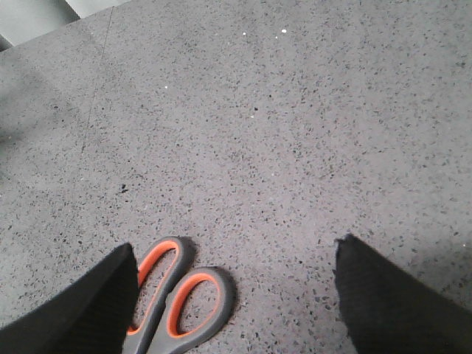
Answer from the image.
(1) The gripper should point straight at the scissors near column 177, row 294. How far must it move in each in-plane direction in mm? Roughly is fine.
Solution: left: 40, down: 89
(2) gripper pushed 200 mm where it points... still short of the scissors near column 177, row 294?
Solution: no
